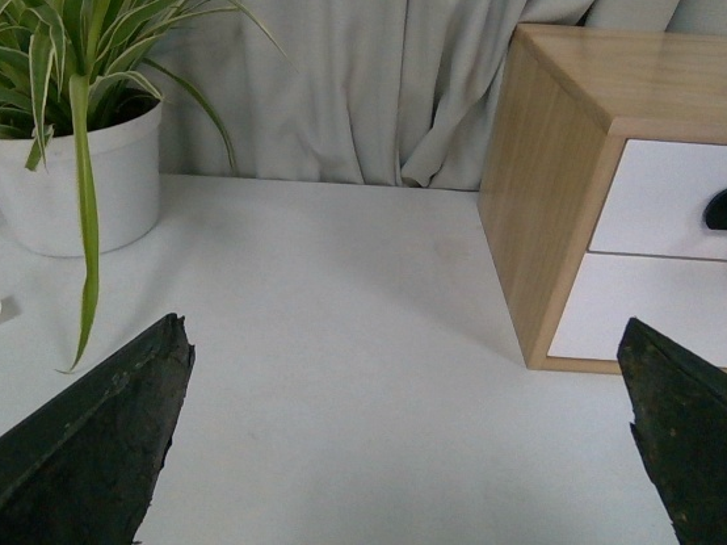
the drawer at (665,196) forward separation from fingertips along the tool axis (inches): 8.8
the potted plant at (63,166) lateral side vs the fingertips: left
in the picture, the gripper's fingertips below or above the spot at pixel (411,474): above
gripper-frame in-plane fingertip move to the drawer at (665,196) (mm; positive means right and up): (195, -75)
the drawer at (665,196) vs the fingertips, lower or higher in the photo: higher
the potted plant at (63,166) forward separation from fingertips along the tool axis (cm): 33.7
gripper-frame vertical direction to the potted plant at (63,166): down
